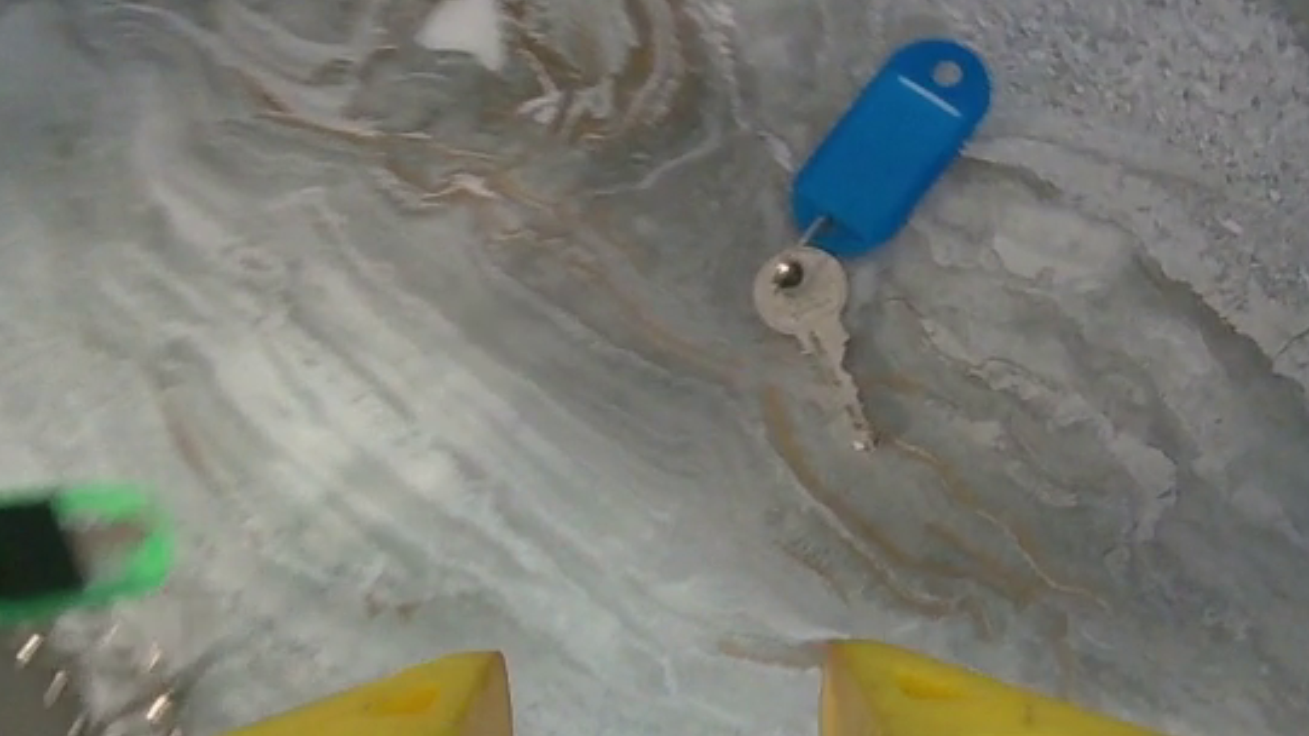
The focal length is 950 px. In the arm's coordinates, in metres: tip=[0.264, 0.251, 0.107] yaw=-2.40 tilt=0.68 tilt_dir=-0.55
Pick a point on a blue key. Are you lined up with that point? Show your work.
Blue key: at (889, 148)
Spot straight below the gripper: (767, 613)
Error right in the image ≈ 0.028 m
Error up in the image ≈ 0.087 m
Image right, in the arm's axes = (cos(yaw), sin(yaw)) = (cos(-2.40), sin(-2.40)) = (-0.737, -0.675)
Image up, in the arm's axes = (-sin(yaw), cos(yaw)) = (0.675, -0.737)
Move = error right × image right + error up × image up = 0.028 × (-0.737, -0.675) + 0.087 × (0.675, -0.737) = (0.038, -0.083) m
New position = tip + move = (0.264, 0.251) + (0.038, -0.083) = (0.302, 0.168) m
Distance to move = √(0.038² + (-0.083)²) = 0.091 m
Lined up (within 0.02 m)? 0.091 ≥ 0.02, so no
